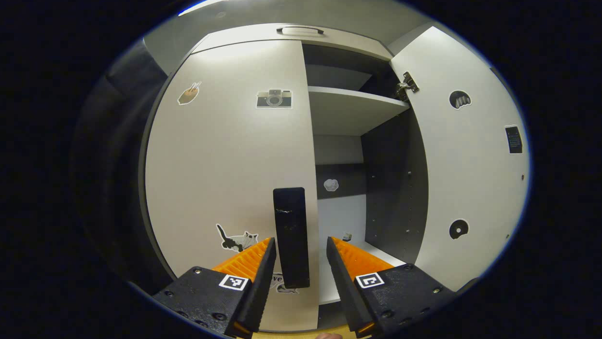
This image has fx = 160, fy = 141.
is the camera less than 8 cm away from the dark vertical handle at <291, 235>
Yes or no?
No.
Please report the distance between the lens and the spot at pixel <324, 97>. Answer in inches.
9.9 in, roughly.
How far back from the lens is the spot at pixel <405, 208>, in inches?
Roughly 11.9 in from the viewpoint.
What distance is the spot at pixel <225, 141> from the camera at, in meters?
It's about 0.168 m away.
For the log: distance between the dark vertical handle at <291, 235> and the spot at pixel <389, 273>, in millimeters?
I'd say 98 mm.
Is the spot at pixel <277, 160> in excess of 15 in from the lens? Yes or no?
No.
